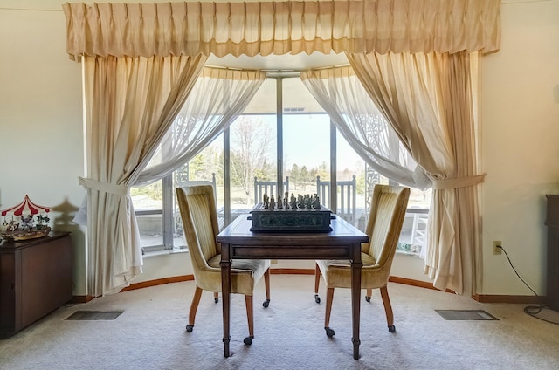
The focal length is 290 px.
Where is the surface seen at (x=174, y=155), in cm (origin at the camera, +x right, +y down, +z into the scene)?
(-105, -29, 286)

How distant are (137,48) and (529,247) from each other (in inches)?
150

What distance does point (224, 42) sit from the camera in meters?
2.46

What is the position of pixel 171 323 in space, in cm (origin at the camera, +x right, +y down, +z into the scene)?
(-83, 106, 220)

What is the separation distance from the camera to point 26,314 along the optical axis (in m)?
2.06

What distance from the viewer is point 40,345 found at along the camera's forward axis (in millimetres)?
1911

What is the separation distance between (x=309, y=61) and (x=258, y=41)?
2.43 ft

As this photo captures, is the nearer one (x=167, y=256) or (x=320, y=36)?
(x=320, y=36)

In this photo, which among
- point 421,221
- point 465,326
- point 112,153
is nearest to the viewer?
point 465,326

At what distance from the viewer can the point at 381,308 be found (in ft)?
7.94

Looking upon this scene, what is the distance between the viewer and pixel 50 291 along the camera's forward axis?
7.46 feet

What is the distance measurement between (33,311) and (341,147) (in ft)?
10.2

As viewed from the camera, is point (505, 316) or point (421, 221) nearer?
point (505, 316)

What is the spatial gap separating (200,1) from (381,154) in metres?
2.17

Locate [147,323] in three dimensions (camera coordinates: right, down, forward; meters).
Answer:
(-1.02, 1.06, 2.20)

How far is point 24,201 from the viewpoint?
232 cm

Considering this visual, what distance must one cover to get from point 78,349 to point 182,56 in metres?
2.35

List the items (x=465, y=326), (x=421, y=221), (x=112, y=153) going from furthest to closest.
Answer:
(x=421, y=221)
(x=112, y=153)
(x=465, y=326)

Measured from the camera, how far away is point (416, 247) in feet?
9.77

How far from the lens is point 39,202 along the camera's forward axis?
100.0 inches

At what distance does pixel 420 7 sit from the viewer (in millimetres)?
2363

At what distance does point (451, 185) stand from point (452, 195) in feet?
0.28
